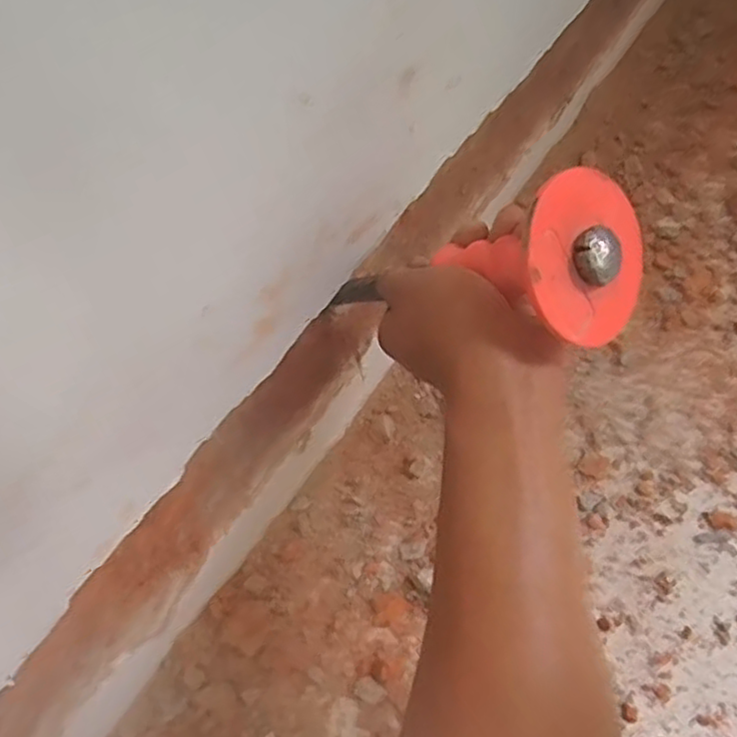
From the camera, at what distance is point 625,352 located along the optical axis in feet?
1.829

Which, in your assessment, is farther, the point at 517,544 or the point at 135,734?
the point at 135,734

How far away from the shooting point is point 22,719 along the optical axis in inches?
15.91

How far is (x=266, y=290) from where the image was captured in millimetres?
343

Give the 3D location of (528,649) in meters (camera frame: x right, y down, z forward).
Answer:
(0.060, 0.106, 0.267)

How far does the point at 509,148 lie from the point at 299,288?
0.285 meters

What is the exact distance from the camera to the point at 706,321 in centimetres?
56.4

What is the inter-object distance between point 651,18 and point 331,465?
20.70 inches

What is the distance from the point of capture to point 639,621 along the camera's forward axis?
480 millimetres

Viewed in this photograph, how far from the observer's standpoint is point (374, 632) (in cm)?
48.5

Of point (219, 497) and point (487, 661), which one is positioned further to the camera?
point (219, 497)

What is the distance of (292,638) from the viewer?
1.578 ft

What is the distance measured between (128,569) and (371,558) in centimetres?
16.4

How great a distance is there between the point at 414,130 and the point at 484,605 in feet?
0.794

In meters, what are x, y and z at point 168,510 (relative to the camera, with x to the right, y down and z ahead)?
(-0.127, 0.090, 0.451)

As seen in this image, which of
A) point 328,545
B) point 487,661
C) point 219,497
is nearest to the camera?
point 487,661

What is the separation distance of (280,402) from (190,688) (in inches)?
7.82

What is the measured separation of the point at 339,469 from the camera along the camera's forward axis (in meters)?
0.529

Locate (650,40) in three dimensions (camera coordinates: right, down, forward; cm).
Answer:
(26.7, -31.0, 67.2)

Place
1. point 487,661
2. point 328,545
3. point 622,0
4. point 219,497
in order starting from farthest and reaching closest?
point 622,0
point 328,545
point 219,497
point 487,661

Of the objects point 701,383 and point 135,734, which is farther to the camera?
point 701,383

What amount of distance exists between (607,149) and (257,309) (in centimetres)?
41.6

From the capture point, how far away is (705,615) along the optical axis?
481 millimetres
